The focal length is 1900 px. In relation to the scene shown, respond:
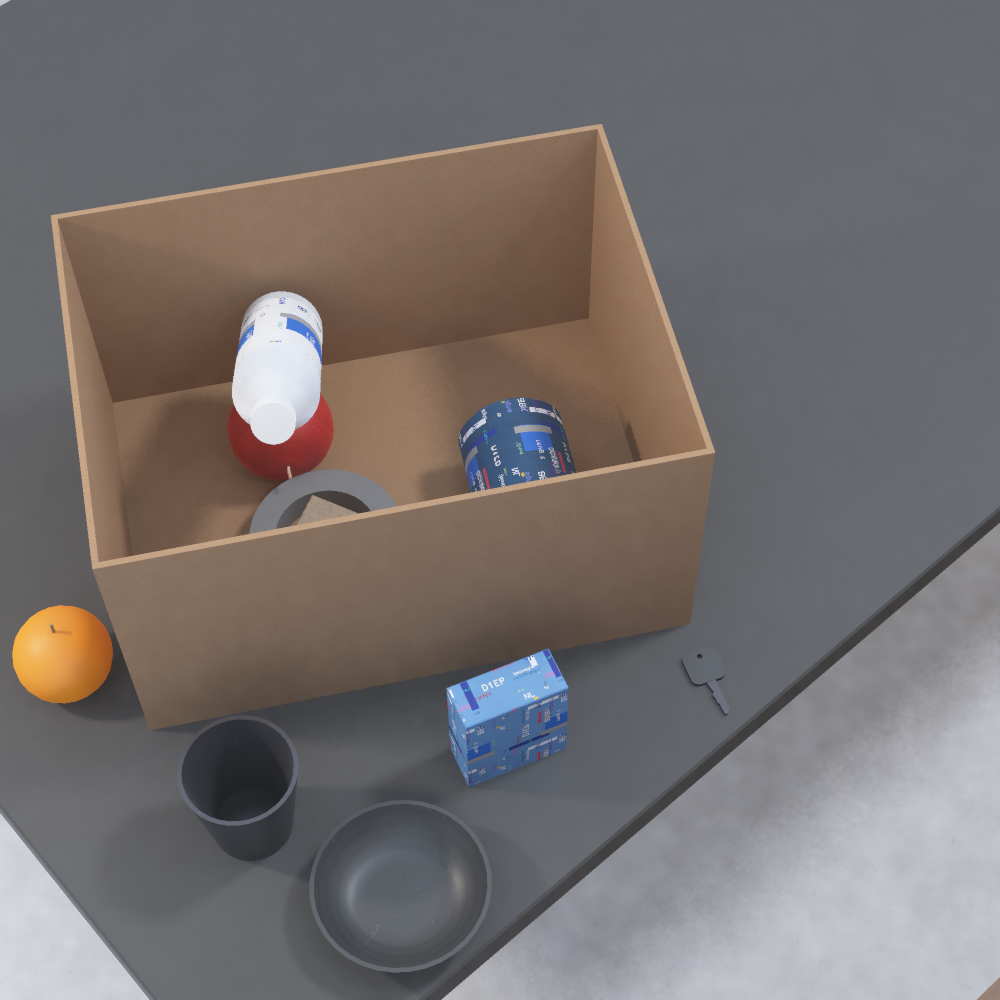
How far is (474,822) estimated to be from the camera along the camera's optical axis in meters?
1.319

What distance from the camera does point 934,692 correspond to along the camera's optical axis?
2259mm

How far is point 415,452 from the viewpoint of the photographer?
149.0 cm

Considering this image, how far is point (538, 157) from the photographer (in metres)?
1.393

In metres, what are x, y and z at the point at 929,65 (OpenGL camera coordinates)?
(0.390, 0.394, -1.726)

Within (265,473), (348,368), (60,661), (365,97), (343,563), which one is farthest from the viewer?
(365,97)

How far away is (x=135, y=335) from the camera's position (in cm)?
145.9

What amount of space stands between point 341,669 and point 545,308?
0.367 m

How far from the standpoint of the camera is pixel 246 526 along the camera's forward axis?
1.453 meters

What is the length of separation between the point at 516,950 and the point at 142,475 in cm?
84.9

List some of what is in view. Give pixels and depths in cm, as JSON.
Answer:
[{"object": "key", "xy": [706, 672], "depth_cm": 137.9}, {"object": "bottle", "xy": [278, 366], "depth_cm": 130.3}]

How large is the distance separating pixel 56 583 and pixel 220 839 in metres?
0.273

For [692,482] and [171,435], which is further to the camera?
[171,435]

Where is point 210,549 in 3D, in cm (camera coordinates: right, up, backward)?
(-18.1, -3.1, -118.8)

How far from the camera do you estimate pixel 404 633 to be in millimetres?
1326

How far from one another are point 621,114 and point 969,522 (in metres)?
0.502

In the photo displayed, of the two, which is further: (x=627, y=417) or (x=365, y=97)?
(x=365, y=97)

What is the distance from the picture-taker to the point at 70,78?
5.667 ft
